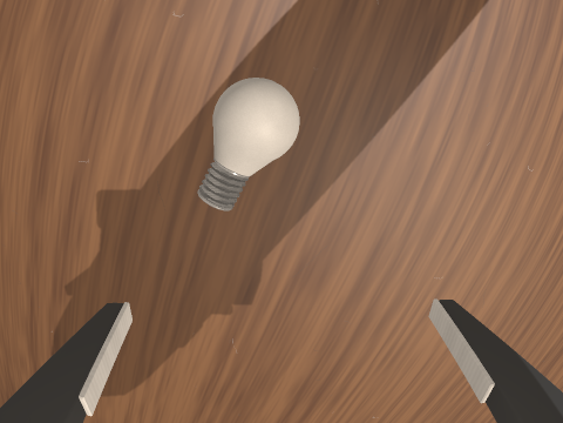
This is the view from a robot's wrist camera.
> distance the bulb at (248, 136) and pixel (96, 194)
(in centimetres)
13.7 cm
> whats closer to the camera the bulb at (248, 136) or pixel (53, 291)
the bulb at (248, 136)
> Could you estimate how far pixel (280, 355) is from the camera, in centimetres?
31.0 cm
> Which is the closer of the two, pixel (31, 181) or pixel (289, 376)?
pixel (31, 181)
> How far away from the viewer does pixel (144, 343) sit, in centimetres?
30.0 cm
